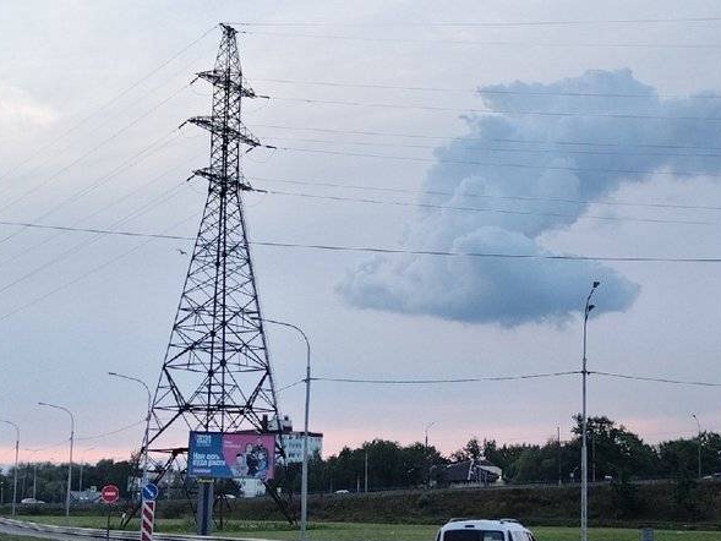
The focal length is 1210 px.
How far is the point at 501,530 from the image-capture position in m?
22.6

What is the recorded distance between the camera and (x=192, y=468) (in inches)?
3118

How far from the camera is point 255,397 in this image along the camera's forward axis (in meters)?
79.6

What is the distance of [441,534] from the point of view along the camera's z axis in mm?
22878

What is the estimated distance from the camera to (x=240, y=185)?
73081mm

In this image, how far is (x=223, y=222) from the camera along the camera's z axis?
7396 centimetres

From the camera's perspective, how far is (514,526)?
76.3ft
